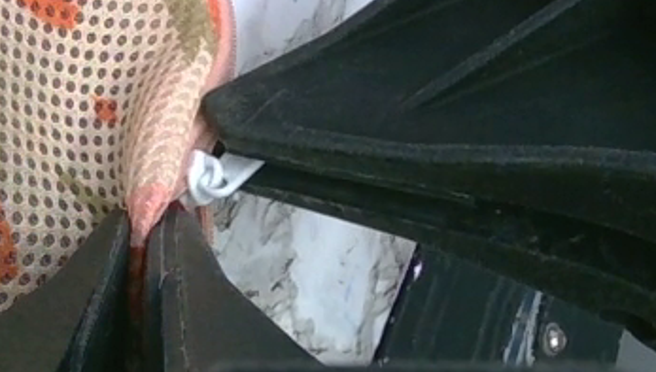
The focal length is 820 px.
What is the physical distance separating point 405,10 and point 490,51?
2.2 cm

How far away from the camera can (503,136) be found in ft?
0.467

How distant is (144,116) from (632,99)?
85 mm

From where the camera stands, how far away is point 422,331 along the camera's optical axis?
11.62 inches

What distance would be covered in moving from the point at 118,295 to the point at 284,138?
0.056 meters

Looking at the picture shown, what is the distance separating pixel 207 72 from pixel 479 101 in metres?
0.051

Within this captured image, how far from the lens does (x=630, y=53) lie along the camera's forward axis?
149mm

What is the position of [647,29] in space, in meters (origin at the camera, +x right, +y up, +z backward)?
(0.053, 0.027, -0.149)

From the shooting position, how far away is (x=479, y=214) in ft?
0.484

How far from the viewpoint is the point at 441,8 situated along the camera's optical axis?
0.161 m

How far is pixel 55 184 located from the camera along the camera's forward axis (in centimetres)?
14.8

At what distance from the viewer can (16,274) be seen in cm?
13.8

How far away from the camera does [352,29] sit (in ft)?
0.521

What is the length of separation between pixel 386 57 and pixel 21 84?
69mm

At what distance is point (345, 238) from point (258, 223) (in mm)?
37

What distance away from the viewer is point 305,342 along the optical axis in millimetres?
257

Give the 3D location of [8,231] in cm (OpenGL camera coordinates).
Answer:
(-5.6, -0.8, -13.8)

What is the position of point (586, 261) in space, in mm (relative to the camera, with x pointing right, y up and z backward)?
(41, -12, -143)

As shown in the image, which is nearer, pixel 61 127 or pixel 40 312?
pixel 40 312
